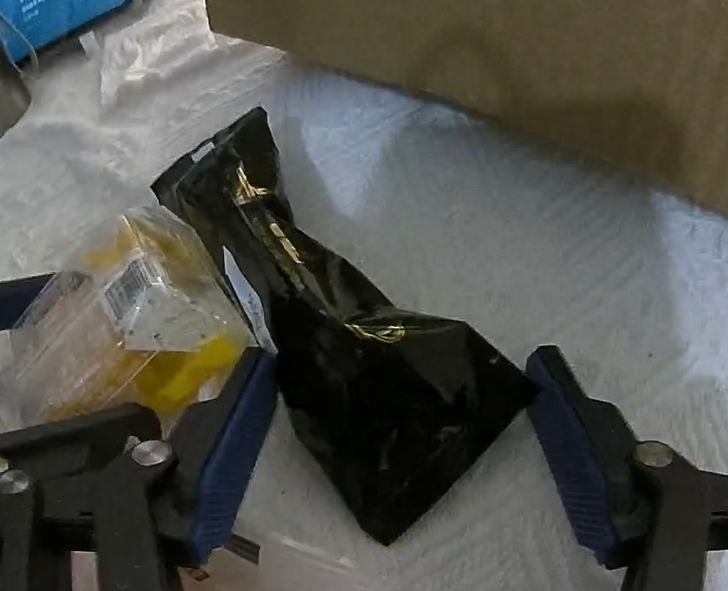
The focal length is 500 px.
Depth of point 145,62 from the viewer in cm? No need to be exact. Format: JSON

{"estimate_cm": 28}

How far away from the viewer does the black pouch located at 374,366 sit in cm? No need to be exact. Format: JSON

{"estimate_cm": 11}

distance camera point 536,205
In cm, please. No need to be exact. Format: JSON

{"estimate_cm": 15}

